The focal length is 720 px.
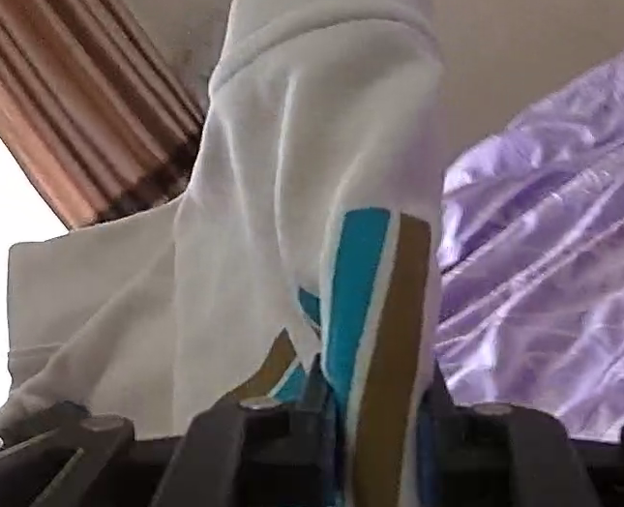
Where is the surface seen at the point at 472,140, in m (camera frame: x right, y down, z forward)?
(0.453, -0.318, 1.988)

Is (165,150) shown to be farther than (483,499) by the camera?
Yes

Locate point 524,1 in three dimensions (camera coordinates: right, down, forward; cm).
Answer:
(54.3, -64.7, 171.8)

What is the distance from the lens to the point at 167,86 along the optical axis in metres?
2.04

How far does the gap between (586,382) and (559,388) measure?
0.03m

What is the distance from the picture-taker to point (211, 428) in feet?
0.29

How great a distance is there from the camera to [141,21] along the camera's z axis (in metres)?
2.26

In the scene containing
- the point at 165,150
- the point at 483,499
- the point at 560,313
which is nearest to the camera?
the point at 483,499

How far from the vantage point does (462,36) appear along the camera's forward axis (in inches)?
72.81

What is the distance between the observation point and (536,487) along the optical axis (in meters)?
0.07

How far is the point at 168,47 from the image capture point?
7.142ft

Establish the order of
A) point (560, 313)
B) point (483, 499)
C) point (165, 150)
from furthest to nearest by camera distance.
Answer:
point (165, 150) → point (560, 313) → point (483, 499)

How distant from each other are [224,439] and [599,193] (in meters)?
0.71

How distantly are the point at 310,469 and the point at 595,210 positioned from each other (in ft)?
2.21

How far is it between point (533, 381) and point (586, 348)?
0.05 m

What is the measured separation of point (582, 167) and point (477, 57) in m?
1.14

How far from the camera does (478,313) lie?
2.310 ft

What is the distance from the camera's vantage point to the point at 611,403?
1.577 feet

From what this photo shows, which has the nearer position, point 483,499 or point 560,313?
point 483,499

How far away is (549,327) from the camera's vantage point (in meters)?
0.61

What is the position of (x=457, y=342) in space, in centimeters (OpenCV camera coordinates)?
(13.9, 8.7, 68.3)

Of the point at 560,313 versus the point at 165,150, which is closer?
the point at 560,313
